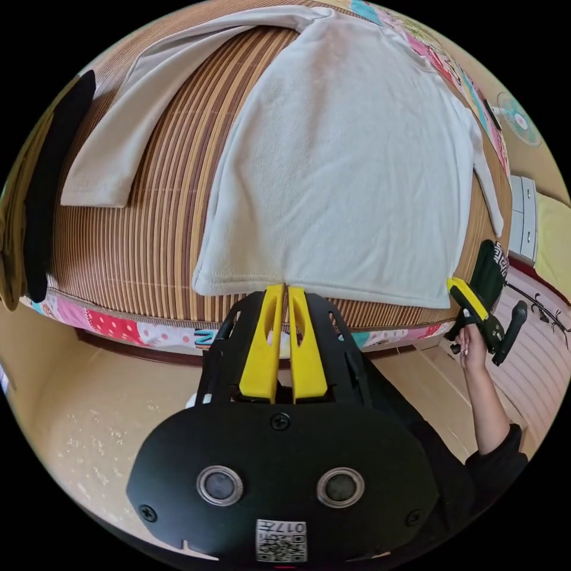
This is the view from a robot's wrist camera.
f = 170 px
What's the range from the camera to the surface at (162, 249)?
approximately 0.159 m
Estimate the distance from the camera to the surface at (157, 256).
approximately 0.159 m
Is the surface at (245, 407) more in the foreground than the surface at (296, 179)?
yes
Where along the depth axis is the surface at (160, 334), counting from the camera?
approximately 0.192 m
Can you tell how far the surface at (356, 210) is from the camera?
approximately 0.175 m
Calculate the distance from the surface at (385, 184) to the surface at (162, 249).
approximately 0.286 m
